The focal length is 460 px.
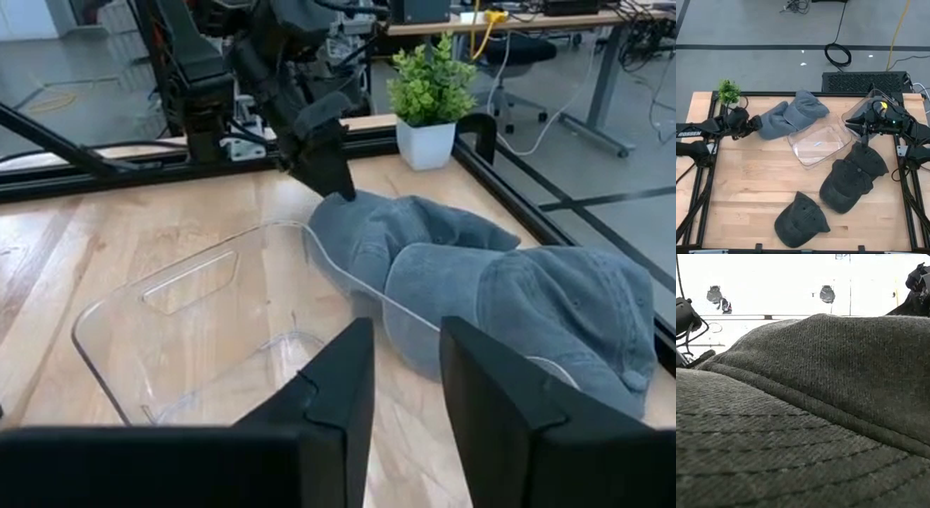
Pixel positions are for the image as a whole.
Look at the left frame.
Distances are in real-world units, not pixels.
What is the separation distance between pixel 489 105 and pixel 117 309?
3.380m

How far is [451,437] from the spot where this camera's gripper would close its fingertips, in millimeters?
240

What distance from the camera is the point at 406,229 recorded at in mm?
429

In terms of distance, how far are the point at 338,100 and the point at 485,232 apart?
0.190 meters

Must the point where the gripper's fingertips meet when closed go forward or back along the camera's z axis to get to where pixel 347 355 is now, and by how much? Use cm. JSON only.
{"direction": "back", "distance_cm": 2.8}

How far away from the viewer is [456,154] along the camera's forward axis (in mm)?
686

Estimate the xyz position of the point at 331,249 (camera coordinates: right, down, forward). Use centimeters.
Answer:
(-0.6, -0.5, 45.2)

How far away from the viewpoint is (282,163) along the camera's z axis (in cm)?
55.1

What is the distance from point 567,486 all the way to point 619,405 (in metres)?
0.285

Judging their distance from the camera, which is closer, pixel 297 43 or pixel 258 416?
pixel 258 416

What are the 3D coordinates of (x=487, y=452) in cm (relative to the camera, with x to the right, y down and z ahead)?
(2.5, 3.3, 7.4)

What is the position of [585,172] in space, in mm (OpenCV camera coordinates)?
(1516, -496, 2712)

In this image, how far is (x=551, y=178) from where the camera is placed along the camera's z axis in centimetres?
267.7

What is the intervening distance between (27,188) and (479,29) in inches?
90.70

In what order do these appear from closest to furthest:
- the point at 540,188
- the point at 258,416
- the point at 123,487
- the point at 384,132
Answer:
1. the point at 123,487
2. the point at 258,416
3. the point at 384,132
4. the point at 540,188

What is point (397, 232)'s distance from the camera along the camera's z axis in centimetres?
42.6

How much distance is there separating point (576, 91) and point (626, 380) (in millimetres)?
4030

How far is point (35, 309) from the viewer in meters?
0.458

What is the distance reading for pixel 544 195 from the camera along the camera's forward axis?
99.04 inches

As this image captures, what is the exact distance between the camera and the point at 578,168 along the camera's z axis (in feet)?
9.040

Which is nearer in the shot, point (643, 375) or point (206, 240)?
point (643, 375)

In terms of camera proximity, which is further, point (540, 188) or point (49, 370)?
point (540, 188)

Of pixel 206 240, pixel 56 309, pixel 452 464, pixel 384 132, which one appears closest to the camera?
pixel 452 464

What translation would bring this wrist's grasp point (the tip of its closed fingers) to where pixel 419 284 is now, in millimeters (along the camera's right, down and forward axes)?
(50, 5, 258)

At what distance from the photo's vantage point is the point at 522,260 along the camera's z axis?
1.141 feet

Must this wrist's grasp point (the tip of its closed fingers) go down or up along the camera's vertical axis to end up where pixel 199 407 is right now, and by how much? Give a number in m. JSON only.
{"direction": "down", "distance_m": 0.097}

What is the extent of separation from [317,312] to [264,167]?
335mm
